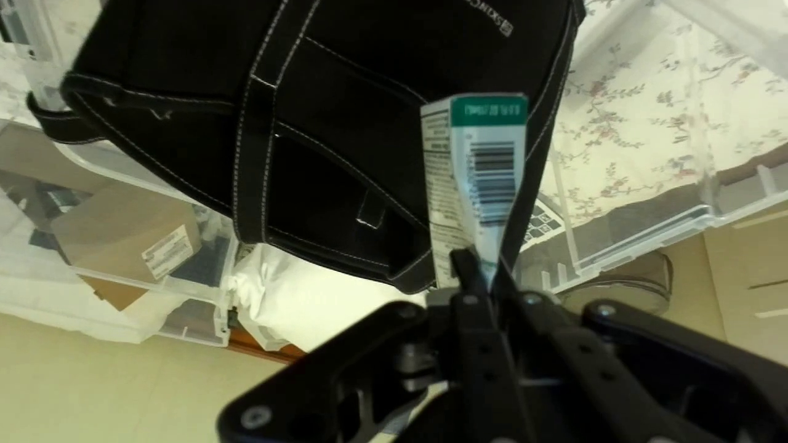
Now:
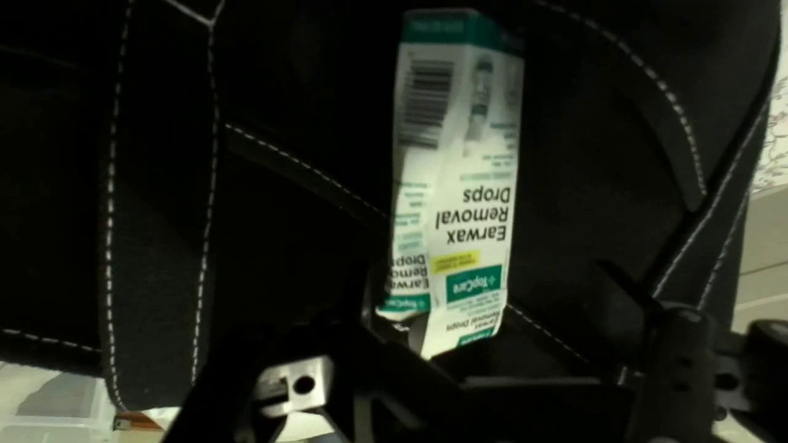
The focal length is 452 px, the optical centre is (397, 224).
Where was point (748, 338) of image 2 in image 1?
on the gripper
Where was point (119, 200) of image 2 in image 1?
[240, 147]
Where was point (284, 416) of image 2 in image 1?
on the gripper
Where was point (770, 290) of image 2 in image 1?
out of view
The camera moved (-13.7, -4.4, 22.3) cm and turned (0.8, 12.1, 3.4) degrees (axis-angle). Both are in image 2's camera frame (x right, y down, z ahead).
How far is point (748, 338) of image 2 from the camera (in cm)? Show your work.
In image 1: it moves with the camera, so can't triangulate
Depth ≈ 11.4 cm
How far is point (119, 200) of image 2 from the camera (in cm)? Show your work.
In image 1: (240, 147)
Lens distortion: small
With the camera's turn undone = (240, 147) rotated by (-0.8, -12.1, -3.4) degrees = (118, 159)
Disparity in y = 159 − 200 = -41 px
Pixels from centre = 159 − 224 = -65 px
Depth = (focal length × move down − pixels from centre × move ahead) / disparity = (452 × (-4.4) − (-65) × 22.3) / (-41) = (-1988.8 − (-1449.5)) / (-41) = -539.3 / (-41) = 13.2 cm
